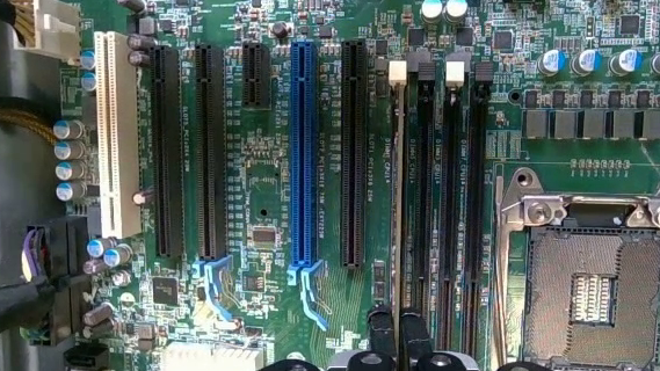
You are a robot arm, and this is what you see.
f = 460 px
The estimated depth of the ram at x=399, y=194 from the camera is 7 in.
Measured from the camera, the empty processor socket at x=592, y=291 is 7 in away.
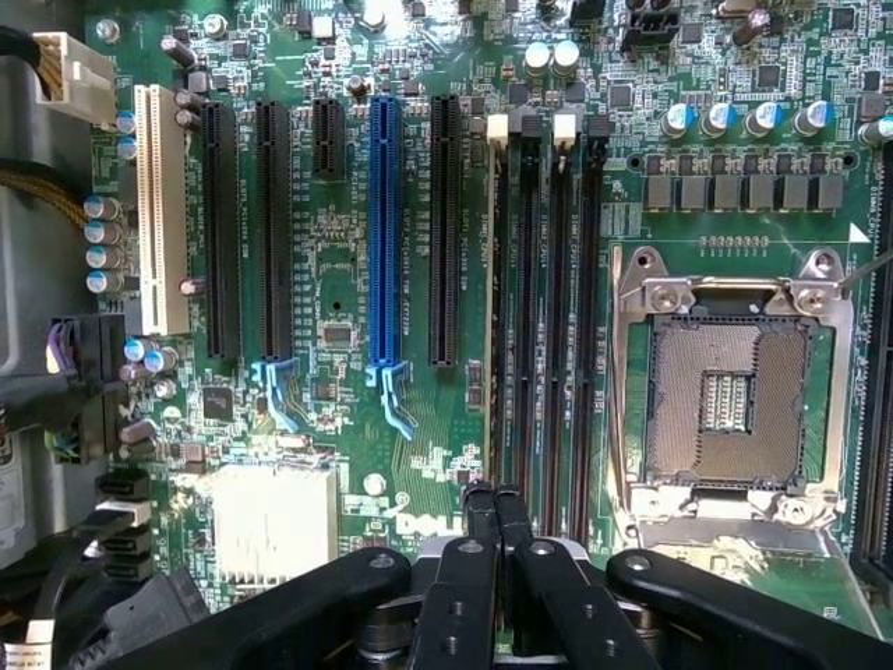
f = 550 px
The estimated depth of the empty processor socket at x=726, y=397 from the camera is 7 in.
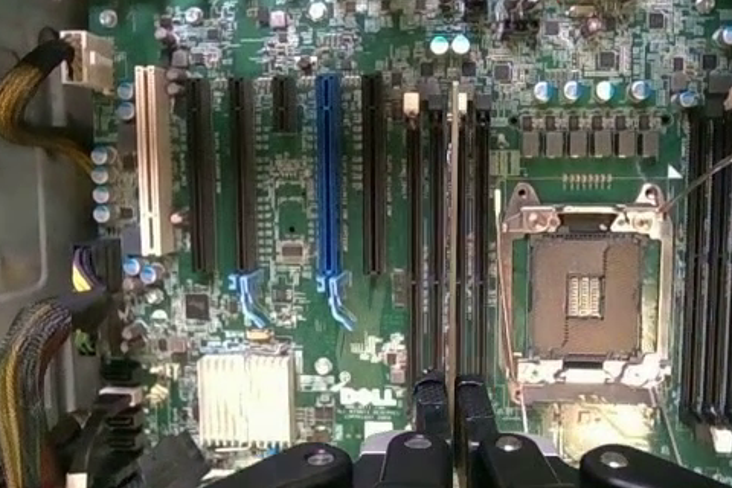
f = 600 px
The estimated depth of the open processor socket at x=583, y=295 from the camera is 11 in.
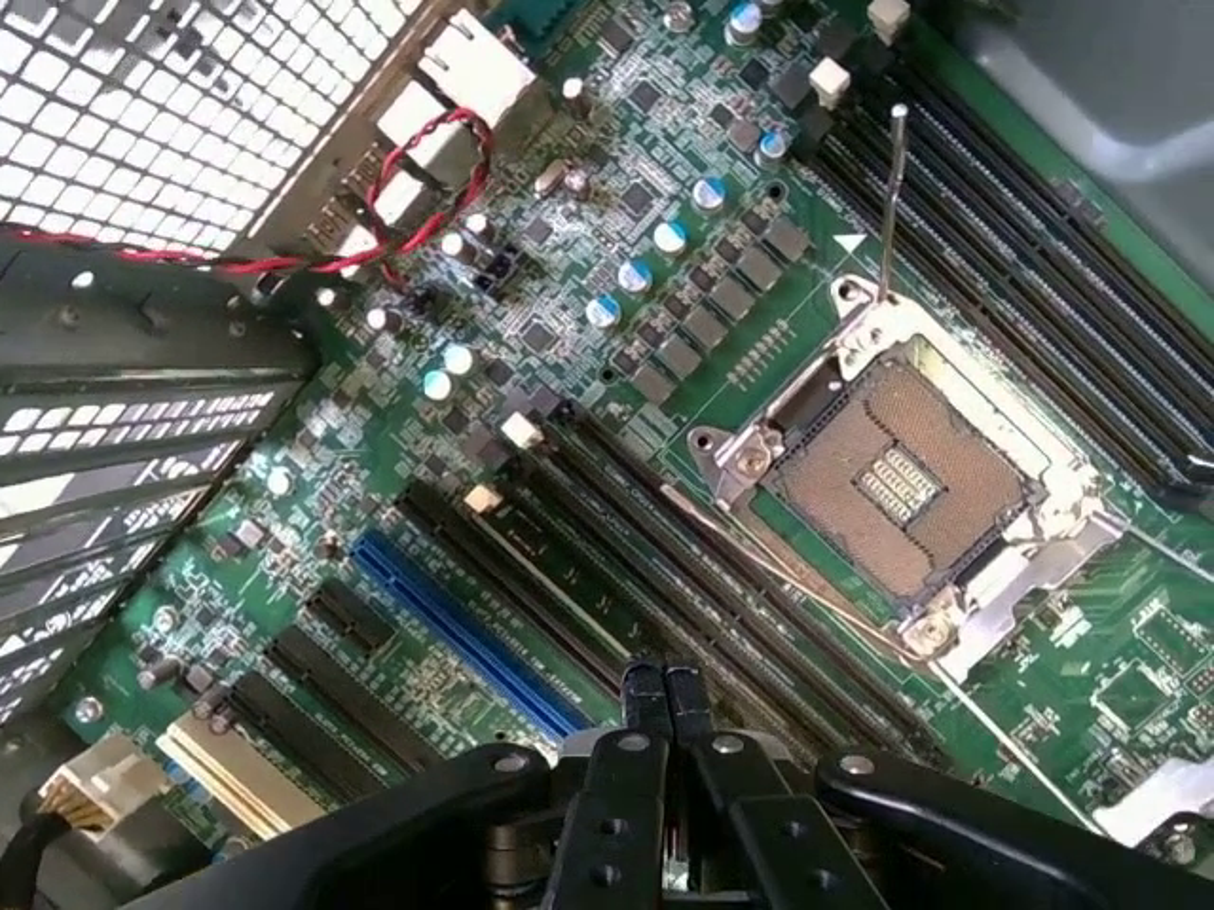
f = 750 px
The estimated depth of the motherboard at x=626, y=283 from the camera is 8 in.
